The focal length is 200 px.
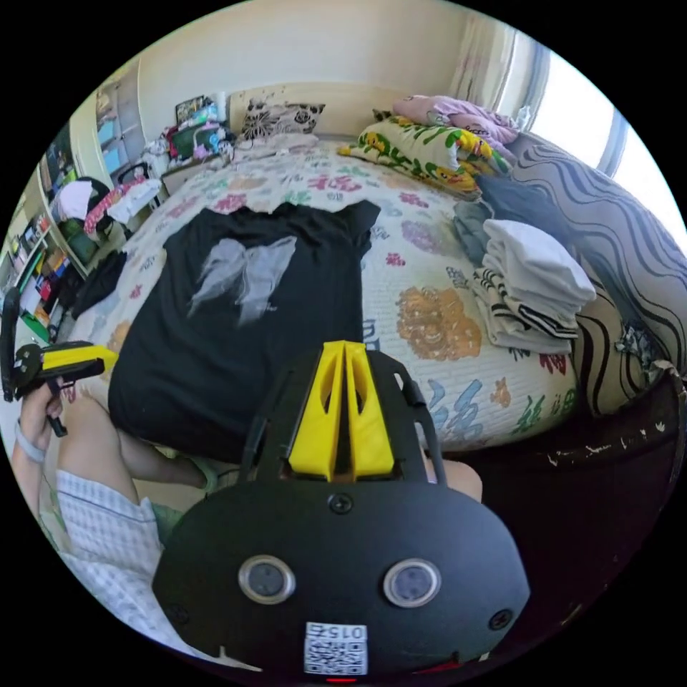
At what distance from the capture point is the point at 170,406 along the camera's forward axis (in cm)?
24.3

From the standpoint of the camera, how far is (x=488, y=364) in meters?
0.317

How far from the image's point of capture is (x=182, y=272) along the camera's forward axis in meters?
0.353

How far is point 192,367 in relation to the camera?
271mm

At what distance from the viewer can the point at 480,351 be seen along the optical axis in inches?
12.91

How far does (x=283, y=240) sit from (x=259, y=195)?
34.7 cm

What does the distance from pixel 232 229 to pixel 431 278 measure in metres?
0.506

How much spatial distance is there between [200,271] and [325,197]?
0.438 meters

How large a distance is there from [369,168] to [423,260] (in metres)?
0.755

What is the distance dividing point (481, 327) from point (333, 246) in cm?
35.4

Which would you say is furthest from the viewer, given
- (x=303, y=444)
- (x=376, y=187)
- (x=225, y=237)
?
(x=376, y=187)

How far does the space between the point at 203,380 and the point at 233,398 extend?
62mm

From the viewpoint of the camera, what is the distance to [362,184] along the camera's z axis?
24.25 inches

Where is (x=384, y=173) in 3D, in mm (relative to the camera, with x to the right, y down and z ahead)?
(194, -828, 734)

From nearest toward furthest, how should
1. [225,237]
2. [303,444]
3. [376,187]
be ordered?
[303,444]
[225,237]
[376,187]

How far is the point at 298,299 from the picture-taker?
1.118 feet

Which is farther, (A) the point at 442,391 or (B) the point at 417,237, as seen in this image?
(B) the point at 417,237

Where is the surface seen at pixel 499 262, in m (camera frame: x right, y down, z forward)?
(0.309, -0.167, 0.306)

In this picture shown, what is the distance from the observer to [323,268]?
1.229ft

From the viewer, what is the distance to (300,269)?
14.66 inches

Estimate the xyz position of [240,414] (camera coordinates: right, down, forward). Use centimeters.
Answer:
(-15.0, 9.7, 25.8)

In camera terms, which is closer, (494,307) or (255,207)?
(494,307)

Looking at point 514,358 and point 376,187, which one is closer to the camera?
point 514,358
